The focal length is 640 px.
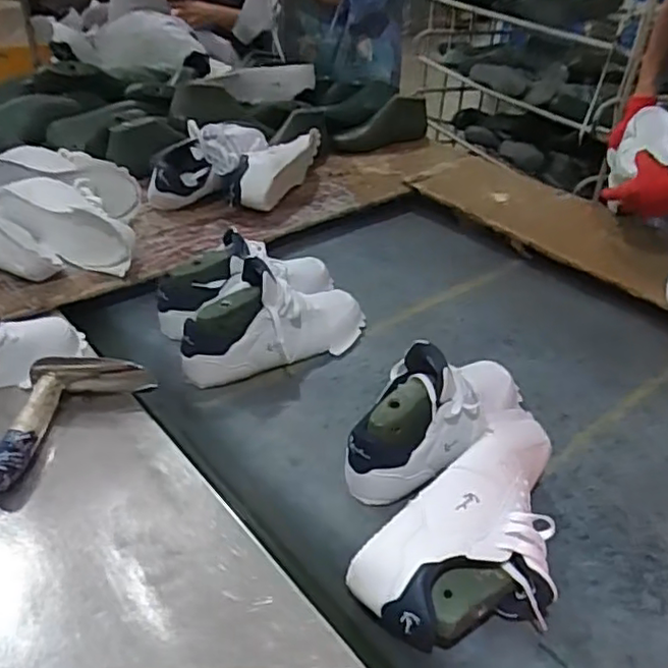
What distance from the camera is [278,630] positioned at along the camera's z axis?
520 millimetres

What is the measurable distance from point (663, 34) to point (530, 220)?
460mm

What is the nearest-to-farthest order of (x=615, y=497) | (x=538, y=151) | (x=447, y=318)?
1. (x=615, y=497)
2. (x=447, y=318)
3. (x=538, y=151)

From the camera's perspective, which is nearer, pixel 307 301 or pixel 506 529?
pixel 506 529

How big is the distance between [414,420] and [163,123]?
3.155ft

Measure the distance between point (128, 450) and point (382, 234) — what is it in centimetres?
69.6

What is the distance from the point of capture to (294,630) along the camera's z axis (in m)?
0.52

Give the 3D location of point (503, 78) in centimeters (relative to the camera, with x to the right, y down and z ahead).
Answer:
(56.6, -85.1, 213.7)

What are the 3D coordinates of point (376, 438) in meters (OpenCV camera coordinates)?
(0.043, 0.107, 0.654)

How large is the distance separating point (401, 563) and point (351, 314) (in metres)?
0.45

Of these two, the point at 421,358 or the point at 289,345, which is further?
the point at 289,345

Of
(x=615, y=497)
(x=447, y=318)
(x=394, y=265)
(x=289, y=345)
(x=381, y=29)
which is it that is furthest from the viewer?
(x=381, y=29)

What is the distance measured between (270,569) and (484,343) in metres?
0.51

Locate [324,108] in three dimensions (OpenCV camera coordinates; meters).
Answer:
(-0.021, -0.496, 1.411)

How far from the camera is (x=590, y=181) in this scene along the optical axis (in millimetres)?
1839

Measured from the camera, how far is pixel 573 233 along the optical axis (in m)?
1.17

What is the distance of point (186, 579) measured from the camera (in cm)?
56.0

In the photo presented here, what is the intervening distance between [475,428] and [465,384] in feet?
0.17

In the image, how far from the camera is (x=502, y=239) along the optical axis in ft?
3.80

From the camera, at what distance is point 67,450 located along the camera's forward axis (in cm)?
68.4

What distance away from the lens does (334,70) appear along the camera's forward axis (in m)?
1.74

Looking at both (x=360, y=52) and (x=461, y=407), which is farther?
(x=360, y=52)

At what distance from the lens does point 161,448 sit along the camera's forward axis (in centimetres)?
68.0
